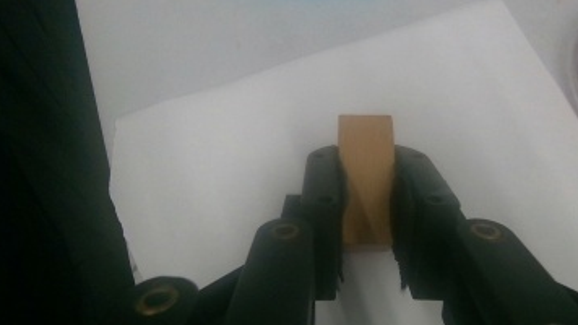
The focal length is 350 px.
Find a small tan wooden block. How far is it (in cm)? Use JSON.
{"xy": [366, 130], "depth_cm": 9.6}
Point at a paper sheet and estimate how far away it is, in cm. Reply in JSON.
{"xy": [213, 148], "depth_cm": 11.9}
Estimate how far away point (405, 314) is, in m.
0.103
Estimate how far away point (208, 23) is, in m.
0.135
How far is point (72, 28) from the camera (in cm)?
19.8
